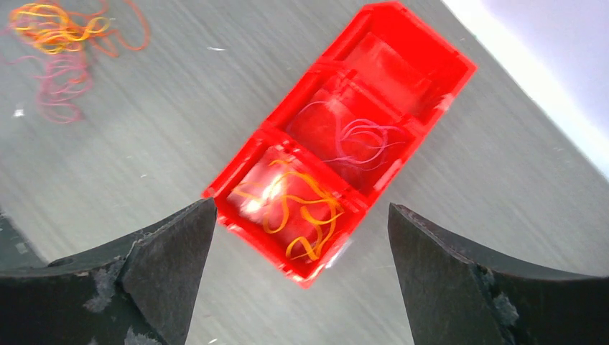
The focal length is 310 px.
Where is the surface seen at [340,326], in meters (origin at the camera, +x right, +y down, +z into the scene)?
(0.049, 0.219, 0.443)

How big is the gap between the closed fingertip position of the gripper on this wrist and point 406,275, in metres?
0.06

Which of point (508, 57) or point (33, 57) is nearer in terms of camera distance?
point (33, 57)

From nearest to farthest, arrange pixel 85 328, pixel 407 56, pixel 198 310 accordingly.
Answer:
pixel 85 328 < pixel 198 310 < pixel 407 56

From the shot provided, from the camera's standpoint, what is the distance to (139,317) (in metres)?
0.08

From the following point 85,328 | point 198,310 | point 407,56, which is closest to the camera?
point 85,328

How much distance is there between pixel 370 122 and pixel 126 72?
36.5cm

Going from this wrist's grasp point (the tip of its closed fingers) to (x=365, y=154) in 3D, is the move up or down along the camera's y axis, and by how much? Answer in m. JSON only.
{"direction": "up", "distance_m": 0.044}

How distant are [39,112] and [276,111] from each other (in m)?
0.34

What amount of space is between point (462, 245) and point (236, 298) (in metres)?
0.41

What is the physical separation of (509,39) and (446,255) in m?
0.54

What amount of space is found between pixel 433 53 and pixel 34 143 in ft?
1.89

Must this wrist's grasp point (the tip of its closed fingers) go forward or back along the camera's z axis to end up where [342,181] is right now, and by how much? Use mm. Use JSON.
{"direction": "forward", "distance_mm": 232}

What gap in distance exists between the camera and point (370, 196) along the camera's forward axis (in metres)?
0.38

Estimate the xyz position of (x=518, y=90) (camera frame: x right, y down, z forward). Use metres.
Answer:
(0.339, -0.132, 0.491)

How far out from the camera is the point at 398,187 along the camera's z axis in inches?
18.31

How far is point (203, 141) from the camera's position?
452 millimetres

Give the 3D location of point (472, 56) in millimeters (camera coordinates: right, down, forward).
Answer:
(265, -186, 491)

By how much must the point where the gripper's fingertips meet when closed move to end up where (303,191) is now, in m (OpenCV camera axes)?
(-0.001, 0.009, 0.295)

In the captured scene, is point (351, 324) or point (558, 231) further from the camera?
point (558, 231)

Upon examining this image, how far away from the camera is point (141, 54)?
45.6cm

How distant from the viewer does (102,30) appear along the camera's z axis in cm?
45.5

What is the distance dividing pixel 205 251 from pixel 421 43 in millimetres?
414

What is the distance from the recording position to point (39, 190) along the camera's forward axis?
16.97 inches

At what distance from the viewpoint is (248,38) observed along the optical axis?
1.537 feet

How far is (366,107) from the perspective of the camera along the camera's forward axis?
419mm

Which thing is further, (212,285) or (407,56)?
(407,56)
